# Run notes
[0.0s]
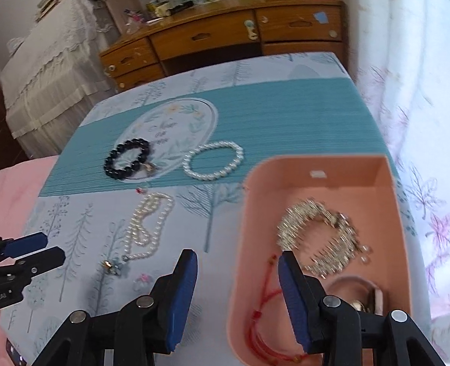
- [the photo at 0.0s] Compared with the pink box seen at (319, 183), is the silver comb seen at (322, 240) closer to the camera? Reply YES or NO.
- YES.
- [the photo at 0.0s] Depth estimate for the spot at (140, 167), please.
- 33.8 cm.
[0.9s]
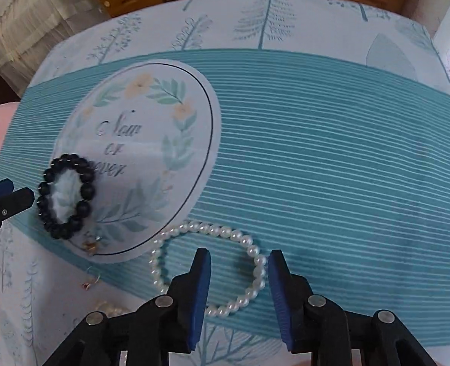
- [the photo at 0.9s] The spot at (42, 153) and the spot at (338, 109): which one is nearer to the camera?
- The spot at (338, 109).
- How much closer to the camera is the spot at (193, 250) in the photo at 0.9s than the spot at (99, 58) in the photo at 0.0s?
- 86.5 cm.
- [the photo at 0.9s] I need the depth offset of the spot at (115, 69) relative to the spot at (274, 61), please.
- 4.6 cm.
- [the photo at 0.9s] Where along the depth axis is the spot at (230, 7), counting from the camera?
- 22.3 cm.
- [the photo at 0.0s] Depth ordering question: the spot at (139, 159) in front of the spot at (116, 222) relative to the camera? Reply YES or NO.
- NO.
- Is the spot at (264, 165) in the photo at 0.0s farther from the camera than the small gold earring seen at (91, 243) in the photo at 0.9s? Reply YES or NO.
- YES.
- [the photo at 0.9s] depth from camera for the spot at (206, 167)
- 16.4 cm.
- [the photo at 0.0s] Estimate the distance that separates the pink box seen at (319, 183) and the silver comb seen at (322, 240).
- 6.0 cm.
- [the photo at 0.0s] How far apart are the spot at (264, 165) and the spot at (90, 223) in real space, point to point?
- 26.1 cm.
